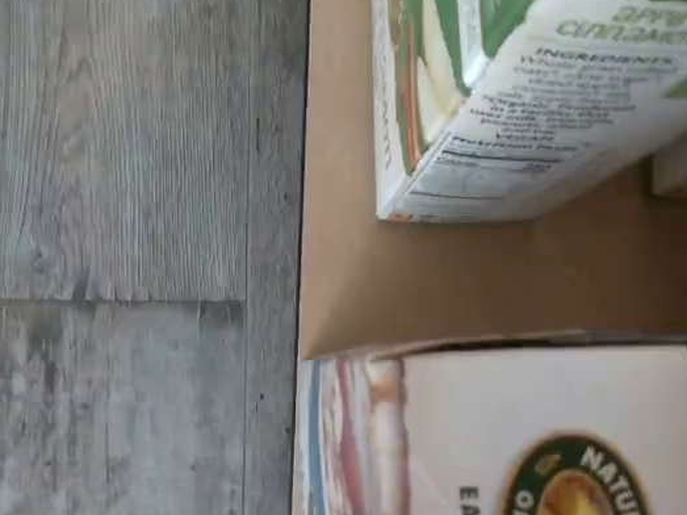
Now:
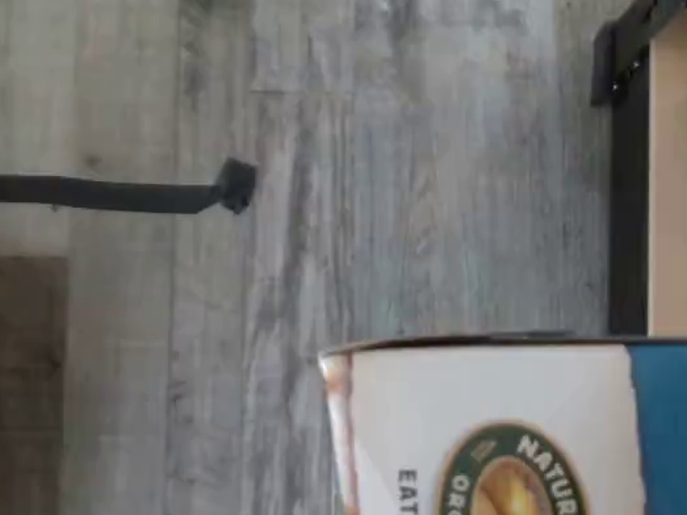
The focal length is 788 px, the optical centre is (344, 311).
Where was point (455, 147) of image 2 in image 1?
[119, 17]
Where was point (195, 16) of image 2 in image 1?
out of view
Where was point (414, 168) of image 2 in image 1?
[64, 42]
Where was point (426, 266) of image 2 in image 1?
[75, 168]
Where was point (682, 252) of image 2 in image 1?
[344, 131]
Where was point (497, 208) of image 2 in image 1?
[172, 96]
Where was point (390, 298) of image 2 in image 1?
[26, 211]
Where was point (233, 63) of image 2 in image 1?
out of view
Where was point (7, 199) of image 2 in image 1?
out of view
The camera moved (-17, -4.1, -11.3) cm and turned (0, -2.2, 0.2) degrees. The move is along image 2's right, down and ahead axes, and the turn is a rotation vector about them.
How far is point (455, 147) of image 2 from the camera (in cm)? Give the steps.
In image 1: (119, 17)
Lens distortion: small
Without the rotation = (119, 17) rotated by (0, 2.2, -0.2) degrees = (150, 21)
Shift in x = 150 − 455 = -305 px
Pixels from centre = 150 − 344 = -194 px
Depth = (focal length × move right − pixels from centre × move ahead) ÷ shift = (788 × (-17) − (-194) × (-11.3)) ÷ (-305) = (-13396 − 2192.2) ÷ (-305) = -15588.2 ÷ (-305) = 51.1 cm
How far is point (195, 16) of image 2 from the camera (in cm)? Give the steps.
In image 1: out of view, so can't triangulate
Depth ≈ 52.6 cm
